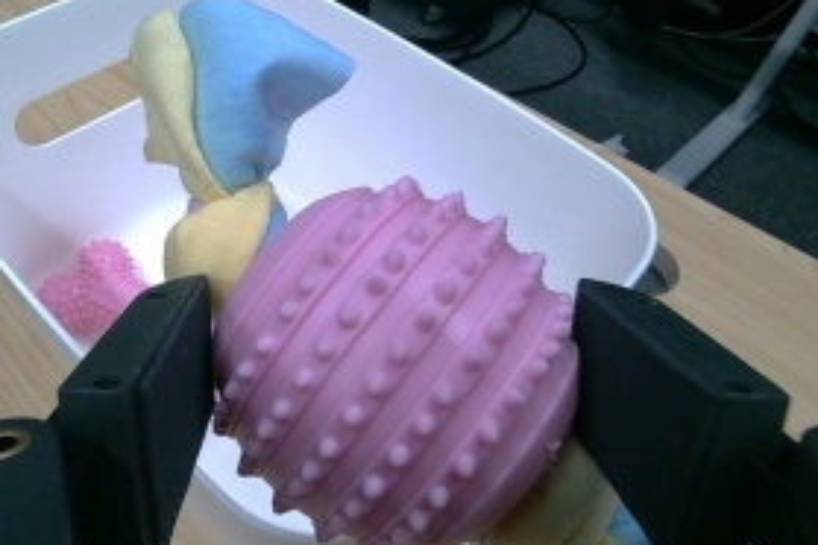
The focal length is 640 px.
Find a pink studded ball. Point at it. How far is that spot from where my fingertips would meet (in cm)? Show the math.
Where the fingertips would meet: pixel (389, 338), depth ≈ 11.2 cm
Pink studded ball: pixel (397, 353), depth ≈ 7.2 cm
Ahead = object depth − fingertip depth = 7.2 − 11.2 = -4.0 cm
Right of the fingertips ≈ -0.2 cm
Down from the fingertips ≈ -0.1 cm
Distance = √(ahead² + right² + down²) = √((-4.0)² + (-0.2)² + (-0.1)²) = 4.0 cm
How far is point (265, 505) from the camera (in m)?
0.295
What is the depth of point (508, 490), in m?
0.077
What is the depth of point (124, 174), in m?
0.358
